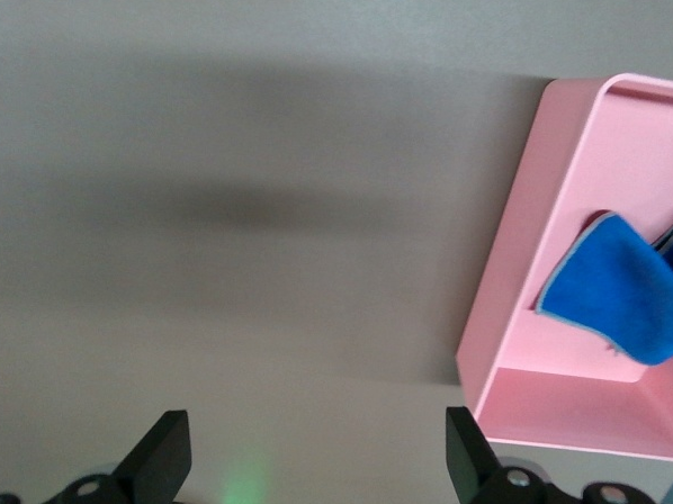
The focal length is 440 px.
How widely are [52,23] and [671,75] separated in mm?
501

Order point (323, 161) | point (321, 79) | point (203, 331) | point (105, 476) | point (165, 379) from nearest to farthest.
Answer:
point (105, 476) < point (321, 79) < point (323, 161) < point (203, 331) < point (165, 379)

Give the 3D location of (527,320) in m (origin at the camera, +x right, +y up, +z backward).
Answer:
(0.203, -0.073, -0.457)

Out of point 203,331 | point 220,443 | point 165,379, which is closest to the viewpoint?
point 203,331

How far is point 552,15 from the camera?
33.4 centimetres

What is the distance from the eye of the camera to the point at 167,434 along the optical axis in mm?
131

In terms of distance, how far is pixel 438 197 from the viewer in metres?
0.402

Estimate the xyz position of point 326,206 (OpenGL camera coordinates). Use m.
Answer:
(-0.009, 0.042, -0.408)

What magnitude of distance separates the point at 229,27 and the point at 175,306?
275mm

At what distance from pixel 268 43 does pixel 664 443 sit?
52.7cm

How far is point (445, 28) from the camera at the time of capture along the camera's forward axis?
0.340m

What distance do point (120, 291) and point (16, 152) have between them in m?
0.157

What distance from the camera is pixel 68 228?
0.425m

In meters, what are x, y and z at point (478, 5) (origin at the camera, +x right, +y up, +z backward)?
(0.110, 0.191, -0.333)

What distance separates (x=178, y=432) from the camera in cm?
14.1

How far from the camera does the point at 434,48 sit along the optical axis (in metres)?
0.347

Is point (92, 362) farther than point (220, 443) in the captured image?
No

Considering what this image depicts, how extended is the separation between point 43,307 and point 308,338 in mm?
283

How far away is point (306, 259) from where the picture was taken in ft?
1.420

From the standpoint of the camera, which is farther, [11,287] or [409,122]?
[11,287]

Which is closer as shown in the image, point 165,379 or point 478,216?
point 478,216

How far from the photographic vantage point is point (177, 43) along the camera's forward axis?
0.350 m

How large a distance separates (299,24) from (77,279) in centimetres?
33.3
